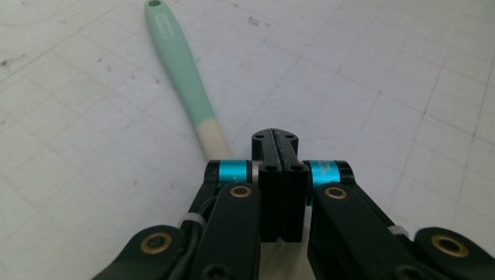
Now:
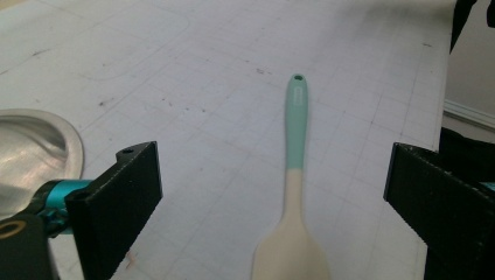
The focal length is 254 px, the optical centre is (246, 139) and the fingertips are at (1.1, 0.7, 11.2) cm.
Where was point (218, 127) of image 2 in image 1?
[175, 110]
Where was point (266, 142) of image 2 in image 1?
[247, 140]
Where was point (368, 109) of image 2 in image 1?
[419, 89]
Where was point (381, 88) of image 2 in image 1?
[442, 54]
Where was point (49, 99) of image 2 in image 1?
out of view
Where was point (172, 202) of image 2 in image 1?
[75, 242]
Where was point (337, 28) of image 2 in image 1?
out of view
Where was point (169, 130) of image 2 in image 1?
[99, 110]
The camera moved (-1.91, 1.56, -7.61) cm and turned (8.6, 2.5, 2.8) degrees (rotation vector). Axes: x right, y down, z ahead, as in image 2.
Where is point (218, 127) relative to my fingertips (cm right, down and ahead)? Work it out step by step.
Match in image 1: (175, 110)
Lens distortion: small
Corrected for the turn = (175, 110) rotated by (-8.6, -2.5, -2.8) degrees = (163, 152)
Disparity in x = 163 - 218 = -55 px
Pixels from centre = 163 - 246 = -83 px
Depth = (focal length * move right - pixels from centre * move ahead) / disparity = (254 * (-1.91) - (-83) * (-7.61)) / (-55) = (-485.14 - 631.63) / (-55) = -1116.77 / (-55) = 20.3 cm
Right of the camera = (x - centre x) * depth / focal length = (218 - 246) * 20.3 / 254 = -2.2 cm
Down from the camera = (y - centre y) * depth / focal length = (127 - 139) * 20.3 / 254 = -1.0 cm
Offset = (right, down, depth) - fingertips = (-2.2, -1.0, 20.3) - (1.1, 0.7, 11.2) = (-3.3, -1.7, 9.1) cm
Between the fingers? no
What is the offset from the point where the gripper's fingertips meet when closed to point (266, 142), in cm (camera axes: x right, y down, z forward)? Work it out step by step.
Match in image 1: (247, 140)
Lens distortion: small
Corrected for the turn = (247, 140) rotated by (-8.6, -2.5, -2.8) degrees = (237, 179)
Disparity in y = 179 - 142 = 37 px
Pixels from centre = 179 - 139 = 40 px
Depth = (focal length * move down - pixels from centre * move ahead) / disparity = (254 * 1.56 - 40 * (-7.61)) / 37 = (396.24 - (-304.4)) / 37 = 700.64 / 37 = 18.9 cm
Right of the camera = (x - centre x) * depth / focal length = (266 - 246) * 18.9 / 254 = 1.5 cm
Down from the camera = (y - centre y) * depth / focal length = (142 - 139) * 18.9 / 254 = 0.2 cm
Offset = (right, down, depth) - fingertips = (1.5, 0.2, 18.9) - (1.1, 0.7, 11.2) = (0.4, -0.5, 7.7) cm
Between the fingers? no
